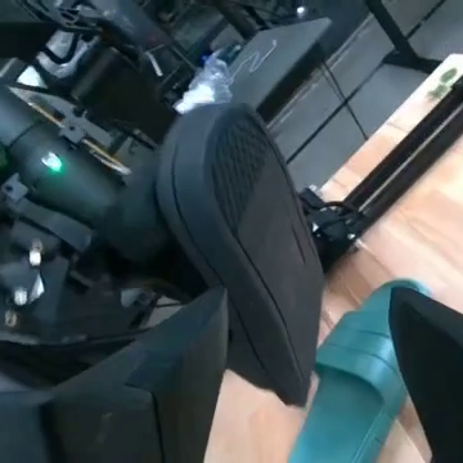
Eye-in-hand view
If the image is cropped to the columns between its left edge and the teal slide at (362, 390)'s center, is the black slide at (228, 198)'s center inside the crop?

Yes

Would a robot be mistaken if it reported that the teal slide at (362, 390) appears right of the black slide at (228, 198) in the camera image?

No

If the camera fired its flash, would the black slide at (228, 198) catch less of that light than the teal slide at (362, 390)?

No

